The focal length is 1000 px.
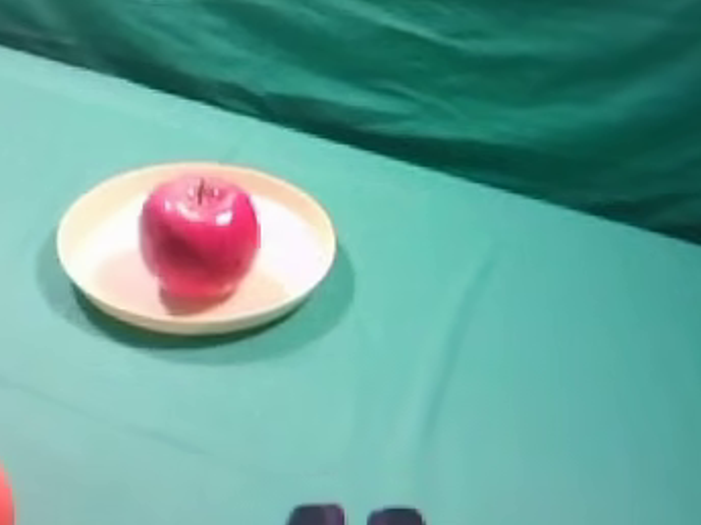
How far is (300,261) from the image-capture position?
0.70 metres

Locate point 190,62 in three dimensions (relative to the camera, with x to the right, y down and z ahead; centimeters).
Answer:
(-14.2, -17.8, 90.2)

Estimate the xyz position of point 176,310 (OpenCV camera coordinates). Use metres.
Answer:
(-0.112, 0.031, 0.645)

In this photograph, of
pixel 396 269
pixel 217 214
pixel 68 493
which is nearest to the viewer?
pixel 68 493

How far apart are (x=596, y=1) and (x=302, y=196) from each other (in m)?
0.25

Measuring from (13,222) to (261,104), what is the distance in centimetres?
26.6

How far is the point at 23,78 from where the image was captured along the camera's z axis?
888mm

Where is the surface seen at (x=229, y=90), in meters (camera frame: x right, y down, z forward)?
(-0.108, -0.153, 0.901)

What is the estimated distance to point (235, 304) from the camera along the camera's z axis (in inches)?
25.68

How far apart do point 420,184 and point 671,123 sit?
193mm

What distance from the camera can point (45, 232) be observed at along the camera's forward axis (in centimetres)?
70.6

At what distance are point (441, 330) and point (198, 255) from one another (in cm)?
16.5

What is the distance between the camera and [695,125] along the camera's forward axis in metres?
0.75

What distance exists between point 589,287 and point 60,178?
401 mm

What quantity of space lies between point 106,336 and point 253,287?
10.2 centimetres

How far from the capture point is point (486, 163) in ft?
2.74

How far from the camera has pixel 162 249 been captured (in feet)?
2.05

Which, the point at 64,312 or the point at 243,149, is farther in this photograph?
the point at 243,149

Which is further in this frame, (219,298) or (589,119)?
(589,119)

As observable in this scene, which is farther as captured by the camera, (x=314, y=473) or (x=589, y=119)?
(x=589, y=119)

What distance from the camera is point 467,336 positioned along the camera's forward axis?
65.4cm

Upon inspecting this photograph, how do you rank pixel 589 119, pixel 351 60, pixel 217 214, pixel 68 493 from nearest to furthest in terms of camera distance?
pixel 68 493 < pixel 217 214 < pixel 589 119 < pixel 351 60

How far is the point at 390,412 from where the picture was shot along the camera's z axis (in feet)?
1.94
